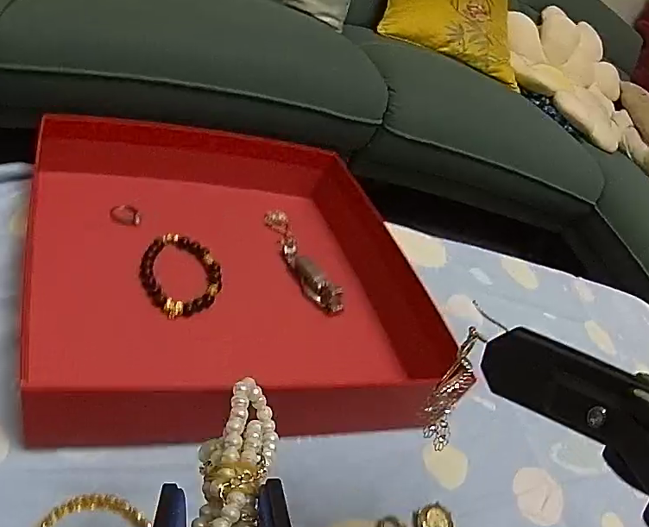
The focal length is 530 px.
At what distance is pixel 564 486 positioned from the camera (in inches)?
13.03

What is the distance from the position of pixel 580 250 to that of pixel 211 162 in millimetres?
1223

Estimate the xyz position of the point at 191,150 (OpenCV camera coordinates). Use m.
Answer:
(-0.099, -0.089, 0.399)

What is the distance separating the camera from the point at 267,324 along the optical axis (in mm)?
330

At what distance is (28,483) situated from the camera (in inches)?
7.57

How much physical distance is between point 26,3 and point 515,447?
0.946 meters

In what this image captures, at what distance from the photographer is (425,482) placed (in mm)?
284

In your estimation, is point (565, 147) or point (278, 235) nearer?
point (278, 235)

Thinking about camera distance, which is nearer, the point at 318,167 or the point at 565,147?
the point at 318,167

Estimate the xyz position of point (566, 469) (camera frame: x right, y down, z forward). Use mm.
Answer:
(184, 139, 345)

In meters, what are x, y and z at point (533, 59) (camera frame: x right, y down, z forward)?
(0.652, -0.639, 1.472)

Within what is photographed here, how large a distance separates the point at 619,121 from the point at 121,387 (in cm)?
198.5

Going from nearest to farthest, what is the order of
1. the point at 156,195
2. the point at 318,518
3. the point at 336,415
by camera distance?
the point at 318,518 < the point at 336,415 < the point at 156,195

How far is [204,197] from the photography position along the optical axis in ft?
1.349

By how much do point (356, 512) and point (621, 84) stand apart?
6.756 ft

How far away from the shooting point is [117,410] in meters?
0.204

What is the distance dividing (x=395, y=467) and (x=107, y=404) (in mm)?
166

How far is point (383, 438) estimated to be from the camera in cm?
29.6

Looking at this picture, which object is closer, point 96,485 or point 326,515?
point 96,485

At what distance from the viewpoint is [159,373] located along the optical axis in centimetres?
26.6

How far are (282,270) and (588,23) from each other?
1953 mm

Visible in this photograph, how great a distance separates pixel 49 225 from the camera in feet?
1.049

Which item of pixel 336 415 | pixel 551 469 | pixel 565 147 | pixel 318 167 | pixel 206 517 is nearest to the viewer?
pixel 206 517
